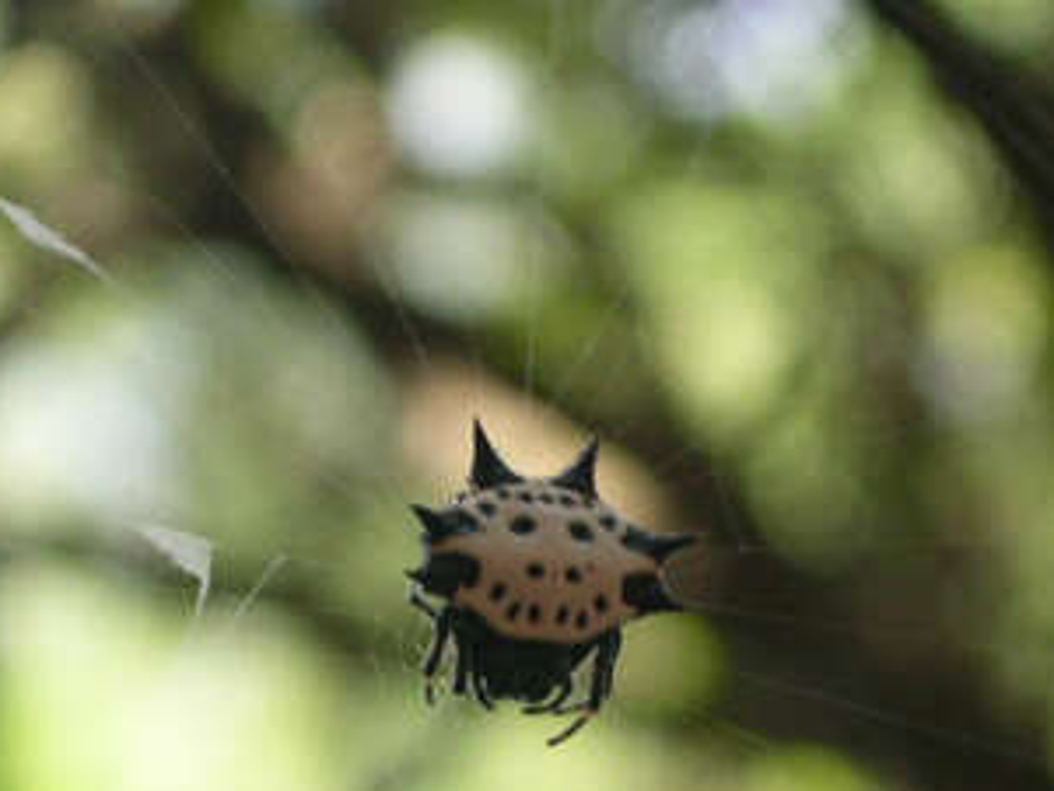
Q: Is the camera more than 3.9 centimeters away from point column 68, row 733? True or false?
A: True
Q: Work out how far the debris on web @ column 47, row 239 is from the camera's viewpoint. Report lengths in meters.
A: Around 0.095 meters
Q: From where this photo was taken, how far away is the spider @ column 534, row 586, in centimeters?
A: Around 7.5 centimeters
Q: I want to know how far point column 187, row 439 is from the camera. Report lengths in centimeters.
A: Around 9.8 centimeters
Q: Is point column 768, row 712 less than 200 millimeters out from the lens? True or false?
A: True
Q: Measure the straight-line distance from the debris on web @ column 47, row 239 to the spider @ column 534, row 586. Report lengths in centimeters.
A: Around 3.2 centimeters
